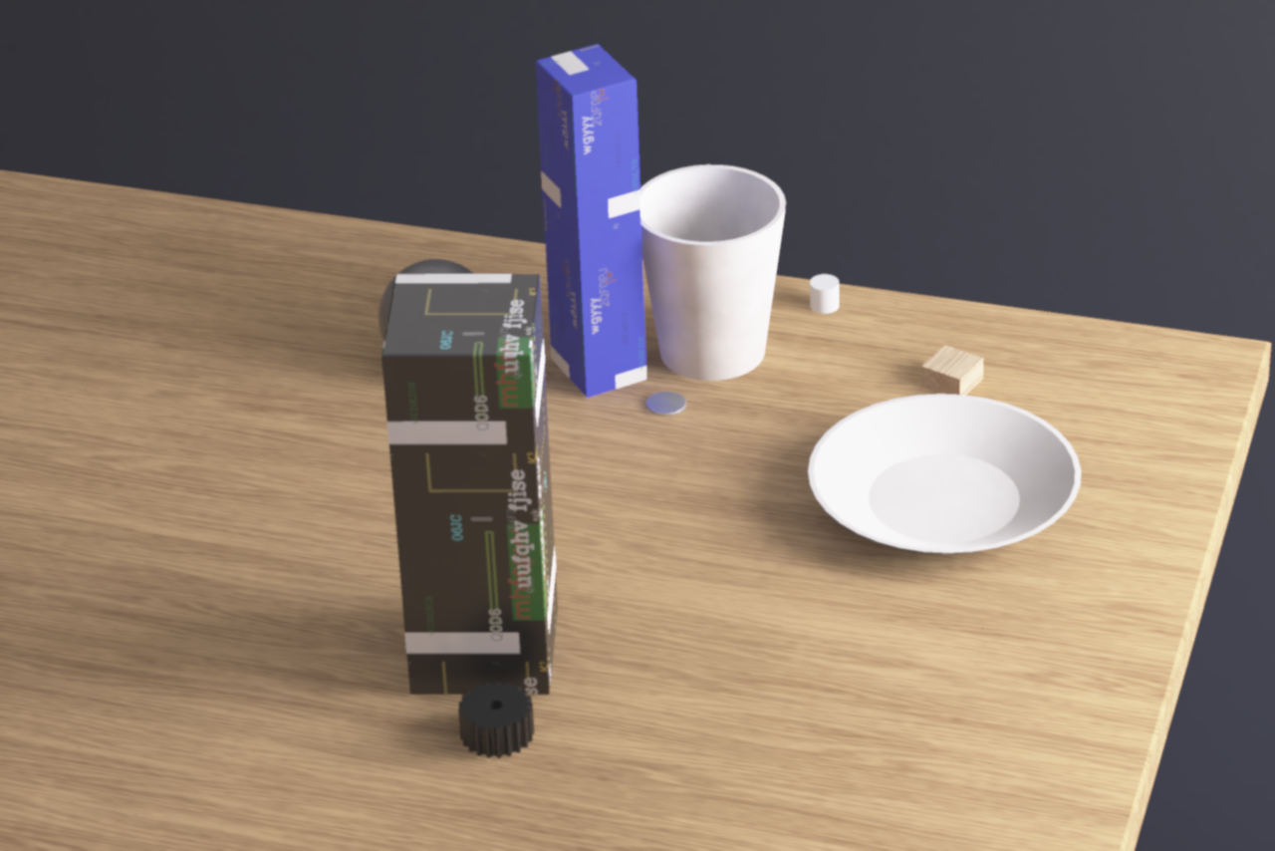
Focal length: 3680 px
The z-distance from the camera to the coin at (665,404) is 2.09m.
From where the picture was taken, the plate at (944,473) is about 2.02m away.
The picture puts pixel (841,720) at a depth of 1.85m.
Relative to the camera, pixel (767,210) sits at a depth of 2.10m.
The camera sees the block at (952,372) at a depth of 2.08m.
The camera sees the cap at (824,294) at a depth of 2.15m.
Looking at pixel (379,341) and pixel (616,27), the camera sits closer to pixel (379,341).
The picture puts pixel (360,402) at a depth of 2.10m.
